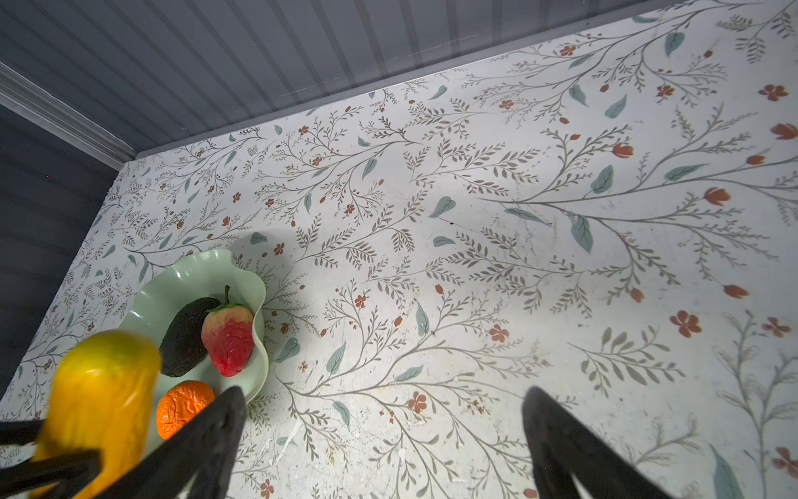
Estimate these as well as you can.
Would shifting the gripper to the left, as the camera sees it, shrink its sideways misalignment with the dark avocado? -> yes
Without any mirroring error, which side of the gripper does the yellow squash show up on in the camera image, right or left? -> left
